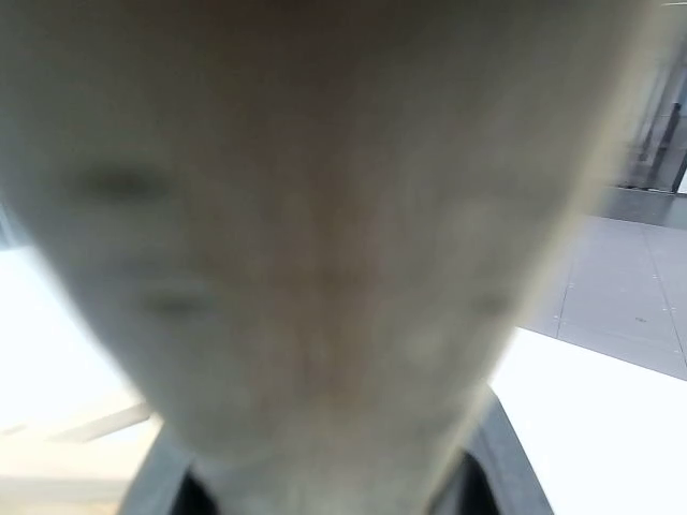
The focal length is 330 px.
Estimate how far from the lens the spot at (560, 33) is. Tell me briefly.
From where the picture was taken, the spot at (560, 33) is about 3.7 centimeters away.
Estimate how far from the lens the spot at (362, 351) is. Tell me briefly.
From where the picture was taken, the spot at (362, 351) is about 4.9 centimeters away.
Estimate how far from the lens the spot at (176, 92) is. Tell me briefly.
From where the picture was taken, the spot at (176, 92) is about 3.7 centimeters away.
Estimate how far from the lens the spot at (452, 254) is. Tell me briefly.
From where the picture was taken, the spot at (452, 254) is about 4.5 centimeters away.
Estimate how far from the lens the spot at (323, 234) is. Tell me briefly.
From where the picture was taken, the spot at (323, 234) is about 4.3 centimeters away.
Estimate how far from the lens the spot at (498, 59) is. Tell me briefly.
From where the picture was taken, the spot at (498, 59) is about 3.8 centimeters away.
